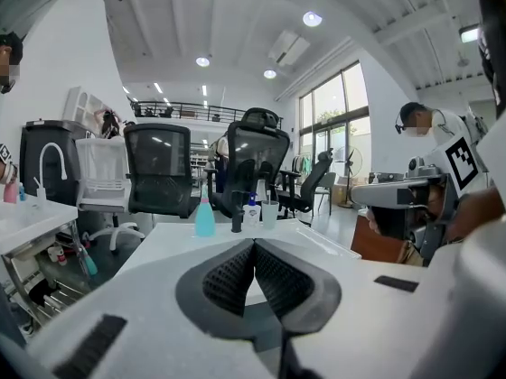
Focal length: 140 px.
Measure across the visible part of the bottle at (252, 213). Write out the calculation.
True size ≈ 14.5 cm
Edges: (252, 193), (252, 226)
Apparent size = 226 - 193 = 33 px
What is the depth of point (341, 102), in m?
3.931
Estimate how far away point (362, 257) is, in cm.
78.3
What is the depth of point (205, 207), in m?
0.506
